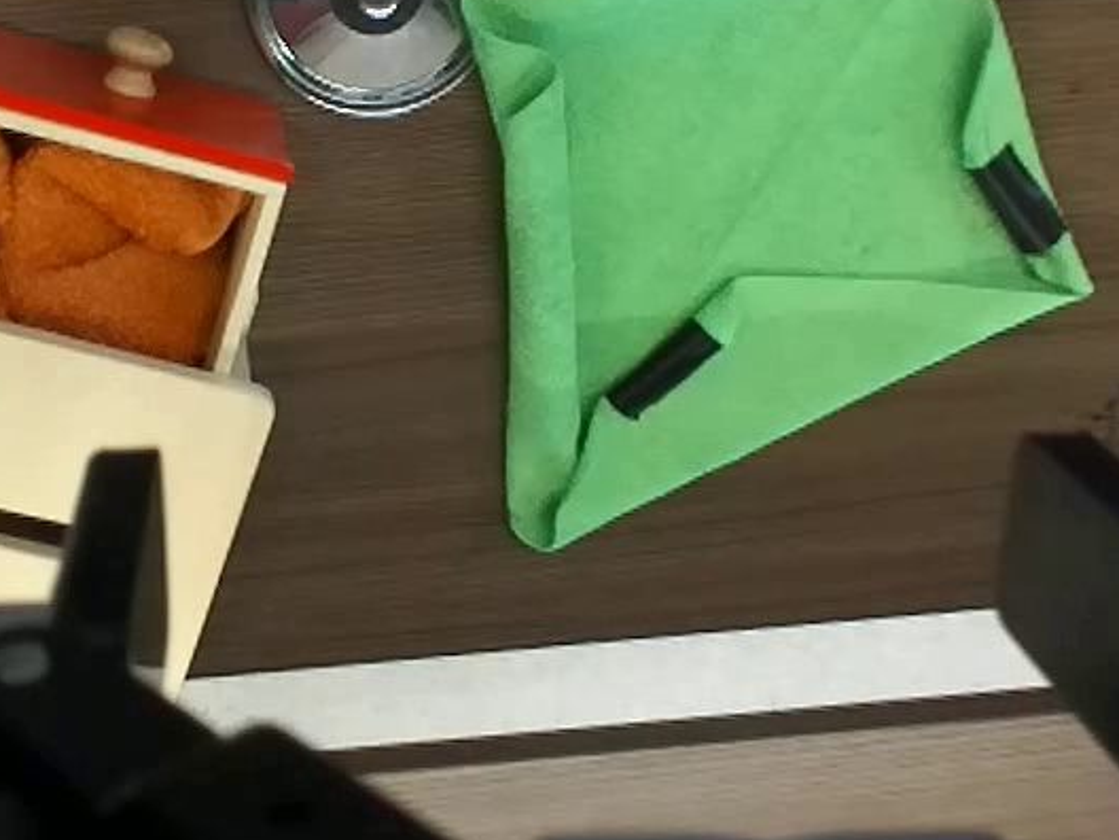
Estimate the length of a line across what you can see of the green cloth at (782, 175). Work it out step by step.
Physical span ≈ 21.0 cm
Edges: (506, 271), (1023, 93)
Span in pixels = √((1023 - 506)² + (271 - 93)²) = 547 px
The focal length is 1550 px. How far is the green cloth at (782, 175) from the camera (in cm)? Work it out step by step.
Distance from the camera = focal length · physical span / span in pixels = 1550 · 21.0 / 547 = 59.5 cm
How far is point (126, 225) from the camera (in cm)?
55.4
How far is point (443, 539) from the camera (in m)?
0.686
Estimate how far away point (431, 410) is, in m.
0.659
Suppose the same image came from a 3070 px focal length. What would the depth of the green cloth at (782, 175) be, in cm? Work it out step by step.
Distance from the camera = focal length · physical span / span in pixels = 3070 · 21.0 / 547 = 117.9 cm
